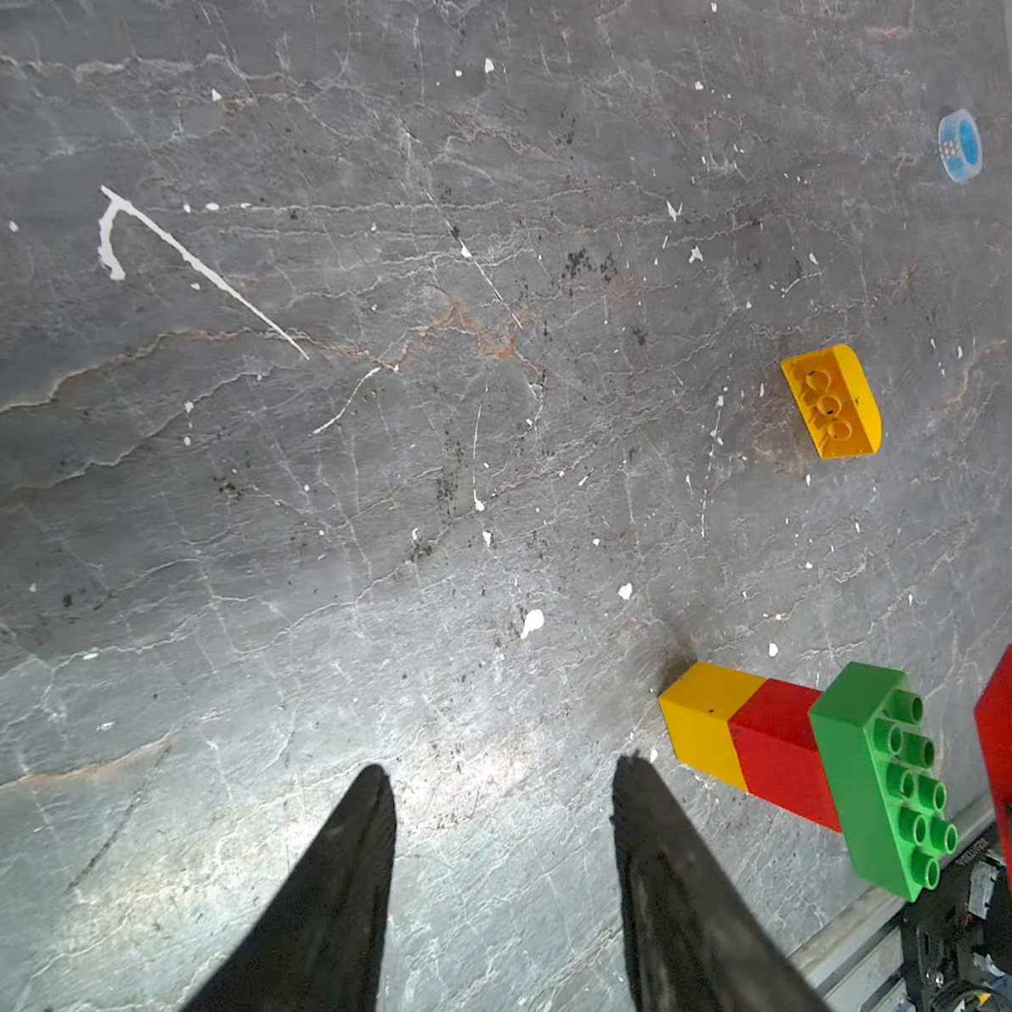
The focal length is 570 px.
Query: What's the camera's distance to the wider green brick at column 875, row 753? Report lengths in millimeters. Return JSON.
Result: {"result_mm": 182}
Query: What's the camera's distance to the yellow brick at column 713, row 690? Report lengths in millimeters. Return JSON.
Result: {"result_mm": 251}
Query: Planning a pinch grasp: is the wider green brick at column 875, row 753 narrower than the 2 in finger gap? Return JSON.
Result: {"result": true}
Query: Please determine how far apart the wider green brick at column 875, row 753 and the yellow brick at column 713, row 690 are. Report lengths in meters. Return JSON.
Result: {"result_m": 0.075}
